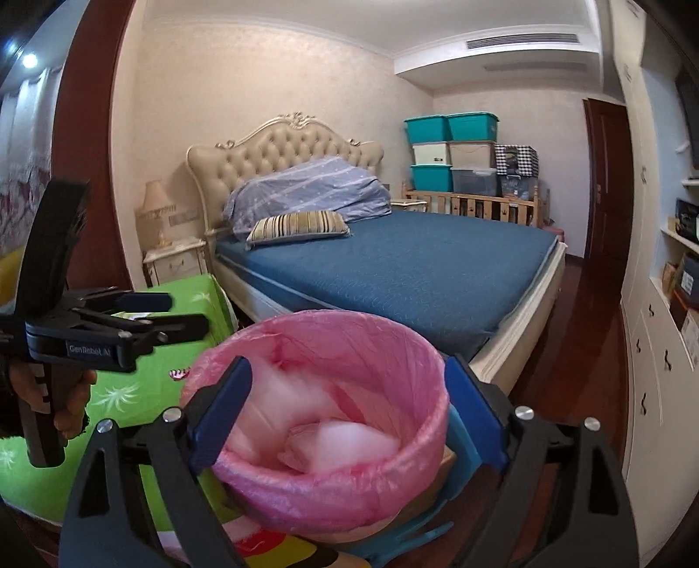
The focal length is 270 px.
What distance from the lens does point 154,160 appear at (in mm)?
1522

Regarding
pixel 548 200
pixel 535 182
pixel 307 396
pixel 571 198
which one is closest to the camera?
pixel 307 396

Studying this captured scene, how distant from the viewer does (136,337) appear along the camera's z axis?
4.01 inches

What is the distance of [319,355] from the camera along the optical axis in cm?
34.1

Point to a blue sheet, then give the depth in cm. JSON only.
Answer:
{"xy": [415, 262], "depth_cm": 98.0}

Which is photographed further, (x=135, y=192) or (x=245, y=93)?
(x=245, y=93)

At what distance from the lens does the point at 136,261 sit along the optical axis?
4.581ft

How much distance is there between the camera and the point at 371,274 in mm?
891

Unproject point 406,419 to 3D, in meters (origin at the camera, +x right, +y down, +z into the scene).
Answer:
(0.070, 0.159, 0.294)

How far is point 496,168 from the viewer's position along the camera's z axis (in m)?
2.40

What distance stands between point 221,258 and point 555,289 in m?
2.17

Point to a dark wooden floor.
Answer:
(581, 350)

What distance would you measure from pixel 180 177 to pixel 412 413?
7.371 ft

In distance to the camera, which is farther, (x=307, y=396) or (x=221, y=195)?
(x=221, y=195)

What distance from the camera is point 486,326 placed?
0.58 metres

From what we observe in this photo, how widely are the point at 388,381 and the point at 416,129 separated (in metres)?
3.49

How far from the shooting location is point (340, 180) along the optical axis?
1950 millimetres

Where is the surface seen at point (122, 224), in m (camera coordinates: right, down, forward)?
(-1.492, -0.418, 1.266)

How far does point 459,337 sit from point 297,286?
2.043 ft
